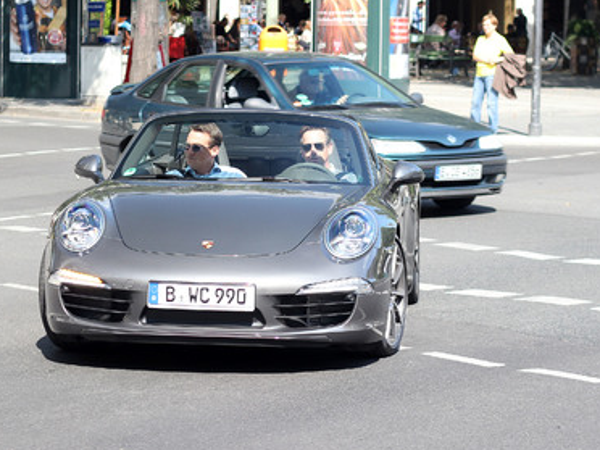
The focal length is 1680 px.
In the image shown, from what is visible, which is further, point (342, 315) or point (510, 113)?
point (510, 113)

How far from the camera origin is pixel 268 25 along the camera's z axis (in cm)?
2788

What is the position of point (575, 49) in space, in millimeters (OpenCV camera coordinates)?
(7103, -4548, 43766)

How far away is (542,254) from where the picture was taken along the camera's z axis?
1250 centimetres

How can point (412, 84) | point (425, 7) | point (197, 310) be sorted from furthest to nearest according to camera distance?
point (425, 7) > point (412, 84) > point (197, 310)

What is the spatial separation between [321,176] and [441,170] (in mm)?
6111

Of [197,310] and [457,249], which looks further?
[457,249]

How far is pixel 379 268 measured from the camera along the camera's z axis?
26.1ft

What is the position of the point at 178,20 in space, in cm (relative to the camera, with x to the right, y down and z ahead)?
(-300, -506, 4133)

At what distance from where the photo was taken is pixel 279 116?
29.6 ft

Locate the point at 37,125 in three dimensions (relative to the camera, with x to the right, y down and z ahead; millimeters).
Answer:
(-4071, -1554, 25939)

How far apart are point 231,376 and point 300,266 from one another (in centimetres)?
63

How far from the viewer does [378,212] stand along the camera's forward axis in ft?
27.2

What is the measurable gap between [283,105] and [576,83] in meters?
26.7

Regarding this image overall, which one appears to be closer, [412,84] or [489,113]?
[489,113]

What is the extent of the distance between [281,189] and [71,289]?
1255 millimetres

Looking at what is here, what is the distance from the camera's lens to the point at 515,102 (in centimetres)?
3299

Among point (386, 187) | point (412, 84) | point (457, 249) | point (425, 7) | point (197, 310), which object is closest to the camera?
point (197, 310)

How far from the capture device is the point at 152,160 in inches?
349

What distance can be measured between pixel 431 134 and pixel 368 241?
697 cm

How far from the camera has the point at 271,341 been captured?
300 inches

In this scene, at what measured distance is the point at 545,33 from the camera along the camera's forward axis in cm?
6263

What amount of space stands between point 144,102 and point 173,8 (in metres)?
30.6
